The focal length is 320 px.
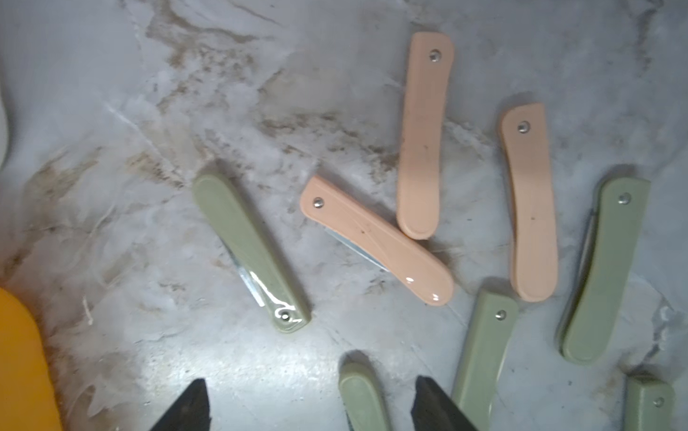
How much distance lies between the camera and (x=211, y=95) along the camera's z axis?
17.1 centimetres

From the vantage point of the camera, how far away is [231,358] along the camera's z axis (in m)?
0.192

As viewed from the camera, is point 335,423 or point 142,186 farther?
point 335,423

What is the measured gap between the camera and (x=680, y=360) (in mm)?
205

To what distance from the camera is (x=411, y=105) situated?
169mm

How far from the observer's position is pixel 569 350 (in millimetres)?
192

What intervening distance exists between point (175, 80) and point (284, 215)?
0.303 ft

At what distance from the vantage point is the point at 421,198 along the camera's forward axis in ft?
0.577

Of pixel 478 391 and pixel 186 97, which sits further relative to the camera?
pixel 478 391

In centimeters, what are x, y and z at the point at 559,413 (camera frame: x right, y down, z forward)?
(12.8, 11.1, 20.6)

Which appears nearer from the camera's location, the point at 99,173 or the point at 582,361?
the point at 99,173

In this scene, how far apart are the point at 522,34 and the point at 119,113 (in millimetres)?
223

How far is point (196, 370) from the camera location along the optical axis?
191 mm

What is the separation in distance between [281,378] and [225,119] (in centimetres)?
14.9

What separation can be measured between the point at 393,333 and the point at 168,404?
5.87 inches

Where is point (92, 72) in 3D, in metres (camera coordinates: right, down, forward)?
(-0.142, -0.075, 0.166)

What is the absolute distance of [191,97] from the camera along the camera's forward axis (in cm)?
17.1

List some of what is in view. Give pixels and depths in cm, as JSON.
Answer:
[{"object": "loose fruit knives", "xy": [422, 134], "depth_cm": 17.0}]
